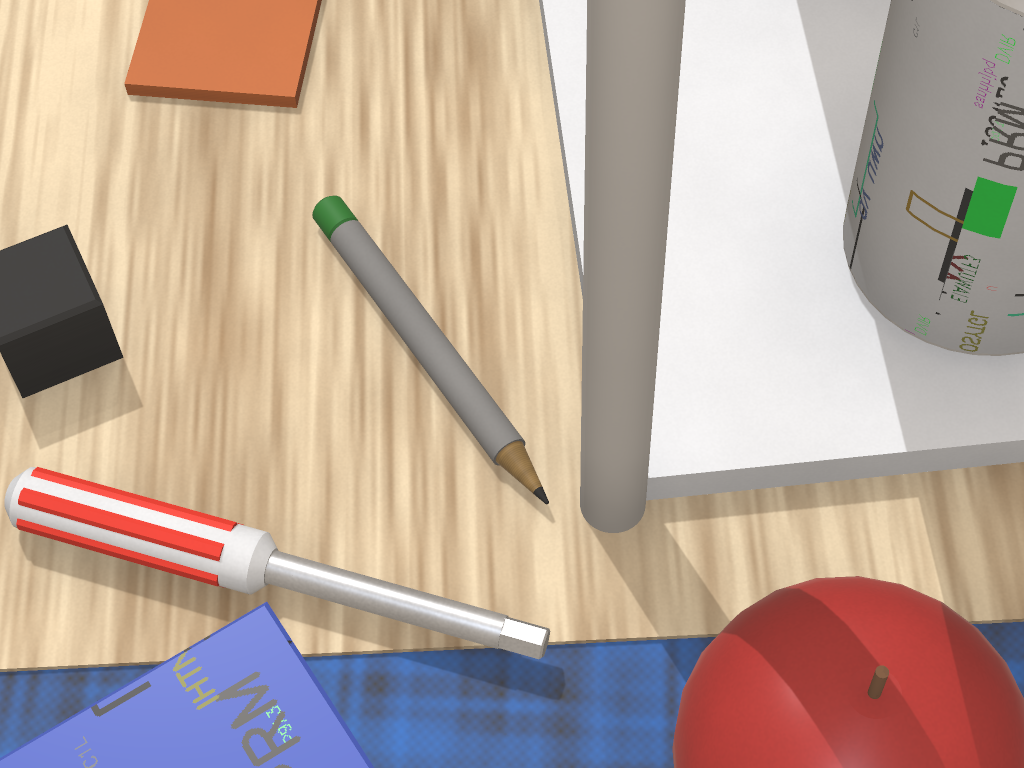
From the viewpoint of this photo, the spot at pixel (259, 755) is 28.4 cm away.
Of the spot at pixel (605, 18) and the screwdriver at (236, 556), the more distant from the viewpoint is the screwdriver at (236, 556).
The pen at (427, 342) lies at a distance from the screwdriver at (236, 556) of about 7.4 cm.
